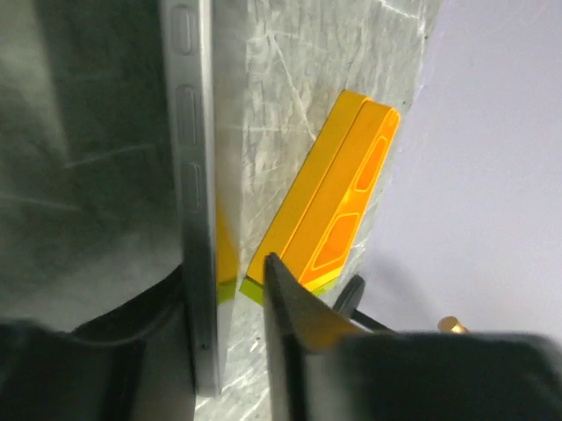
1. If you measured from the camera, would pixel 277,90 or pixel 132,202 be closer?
pixel 132,202
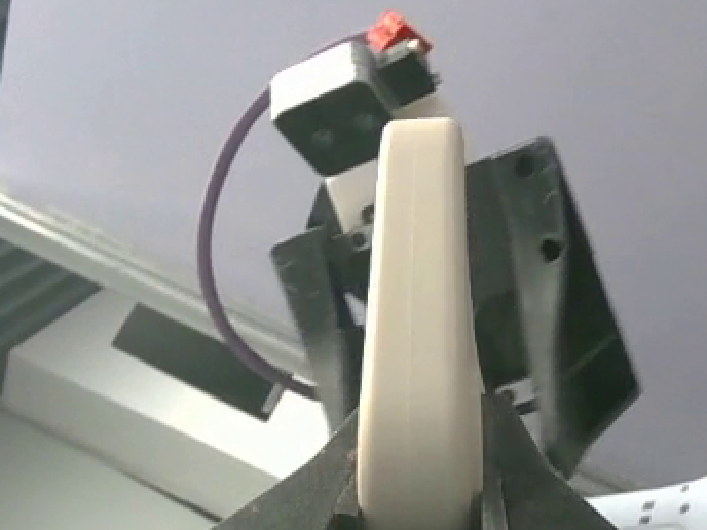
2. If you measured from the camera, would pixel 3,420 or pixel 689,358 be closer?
pixel 689,358
